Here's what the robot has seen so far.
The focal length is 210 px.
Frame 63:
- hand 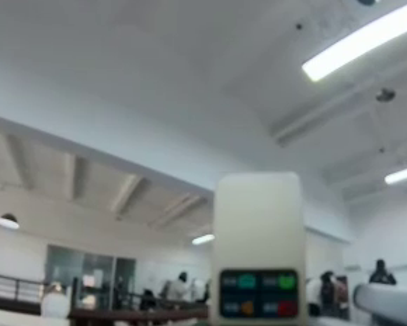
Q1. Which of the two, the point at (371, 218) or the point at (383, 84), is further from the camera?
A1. The point at (371, 218).

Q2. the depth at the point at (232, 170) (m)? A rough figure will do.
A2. 2.4m.

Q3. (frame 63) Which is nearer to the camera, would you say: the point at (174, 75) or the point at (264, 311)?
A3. The point at (264, 311).

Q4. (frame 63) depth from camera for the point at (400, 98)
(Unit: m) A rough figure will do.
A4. 2.3m.

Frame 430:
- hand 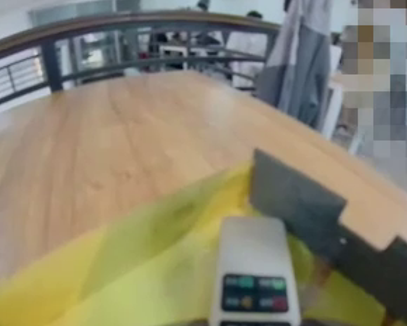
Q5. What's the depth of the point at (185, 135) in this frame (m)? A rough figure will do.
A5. 0.3m.

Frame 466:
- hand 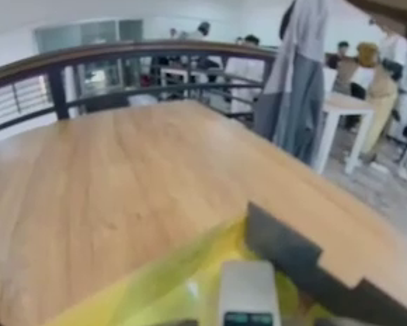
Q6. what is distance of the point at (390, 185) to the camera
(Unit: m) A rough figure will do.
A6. 1.7m.

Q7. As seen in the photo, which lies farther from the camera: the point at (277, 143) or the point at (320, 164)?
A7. The point at (320, 164).

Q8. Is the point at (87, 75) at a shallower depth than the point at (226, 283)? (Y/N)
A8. N.

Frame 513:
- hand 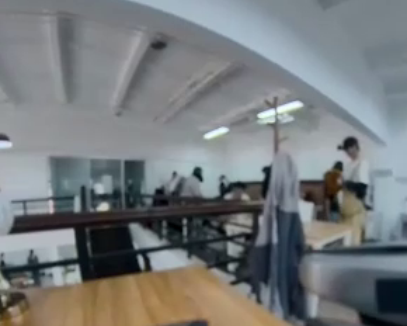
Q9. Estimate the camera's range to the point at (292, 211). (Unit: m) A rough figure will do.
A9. 1.1m.

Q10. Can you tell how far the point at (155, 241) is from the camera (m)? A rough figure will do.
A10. 3.6m.

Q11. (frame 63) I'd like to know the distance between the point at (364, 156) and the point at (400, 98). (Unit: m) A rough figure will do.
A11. 1.4m.

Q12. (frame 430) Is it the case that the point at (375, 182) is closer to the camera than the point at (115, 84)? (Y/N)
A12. Y.

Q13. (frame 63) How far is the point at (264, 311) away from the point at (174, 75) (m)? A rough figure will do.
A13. 2.7m.

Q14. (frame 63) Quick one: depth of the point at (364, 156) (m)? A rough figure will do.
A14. 3.3m.

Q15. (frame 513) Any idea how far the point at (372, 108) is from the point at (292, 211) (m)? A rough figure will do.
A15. 3.1m.

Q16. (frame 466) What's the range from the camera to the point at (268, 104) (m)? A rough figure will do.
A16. 1.0m.

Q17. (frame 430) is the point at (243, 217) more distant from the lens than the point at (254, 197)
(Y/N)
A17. N.

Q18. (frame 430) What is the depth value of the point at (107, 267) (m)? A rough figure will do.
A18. 0.1m.

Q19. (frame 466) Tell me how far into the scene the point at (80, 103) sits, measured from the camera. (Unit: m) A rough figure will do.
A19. 0.9m.

